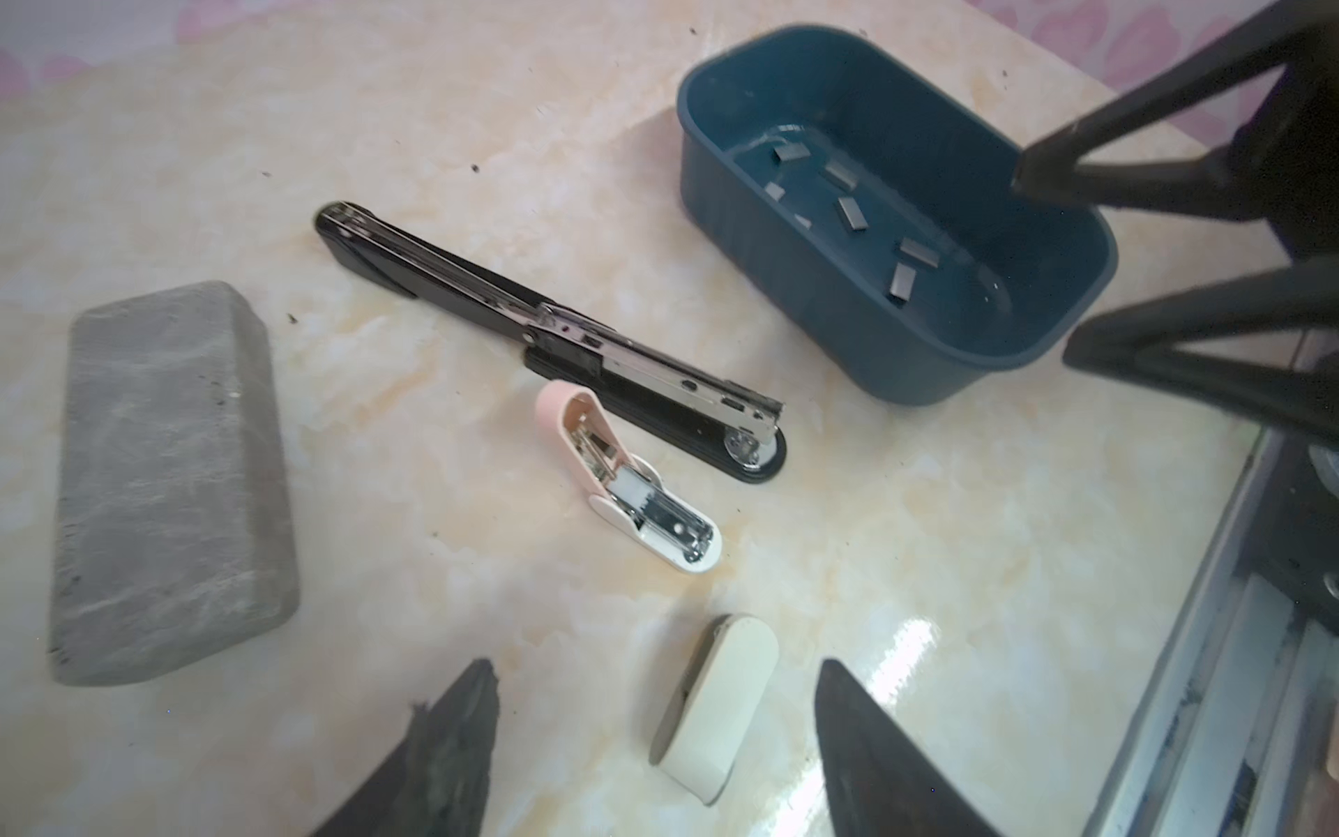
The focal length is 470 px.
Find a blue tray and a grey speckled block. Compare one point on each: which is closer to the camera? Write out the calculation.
Blue tray: pixel (806, 85), depth: about 34.1 cm
Grey speckled block: pixel (174, 524), depth: about 18.4 cm
Compare the depths: 18.4 < 34.1
Answer: grey speckled block
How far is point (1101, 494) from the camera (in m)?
0.266
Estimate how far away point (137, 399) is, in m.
0.203
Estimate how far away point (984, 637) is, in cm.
22.8
